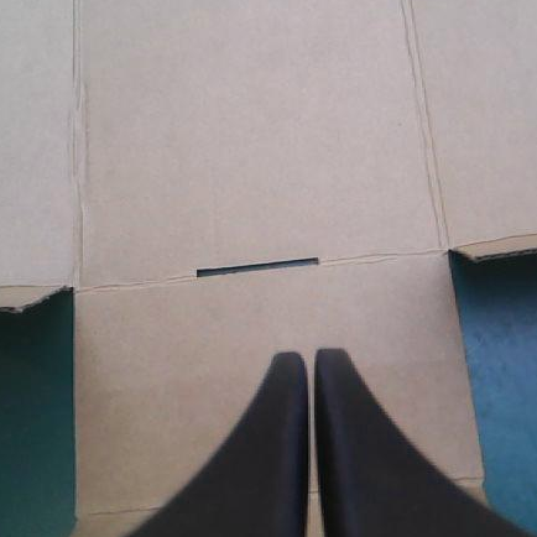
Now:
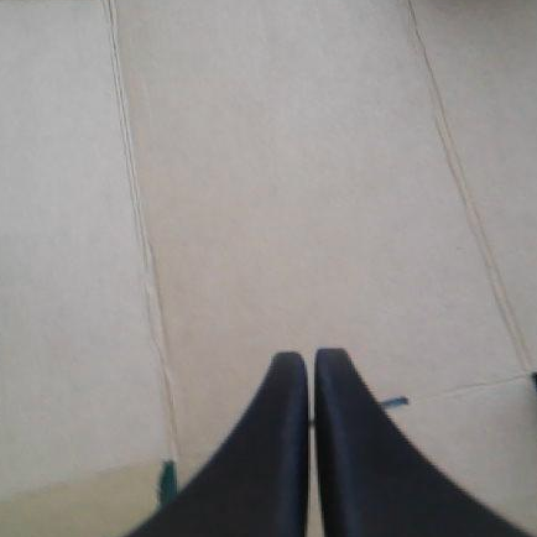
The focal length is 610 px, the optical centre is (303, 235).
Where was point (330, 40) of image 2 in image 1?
out of view
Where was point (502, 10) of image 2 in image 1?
out of view
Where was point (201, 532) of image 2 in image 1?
on the gripper
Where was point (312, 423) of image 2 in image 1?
on the gripper
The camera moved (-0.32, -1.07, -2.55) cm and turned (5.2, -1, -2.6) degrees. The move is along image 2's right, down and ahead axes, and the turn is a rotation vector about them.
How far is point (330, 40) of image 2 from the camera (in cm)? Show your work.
Match in image 1: out of view, so can't triangulate
Depth ≈ 37.3 cm
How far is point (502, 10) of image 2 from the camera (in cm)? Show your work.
Match in image 1: out of view, so can't triangulate
Depth ≈ 36.6 cm
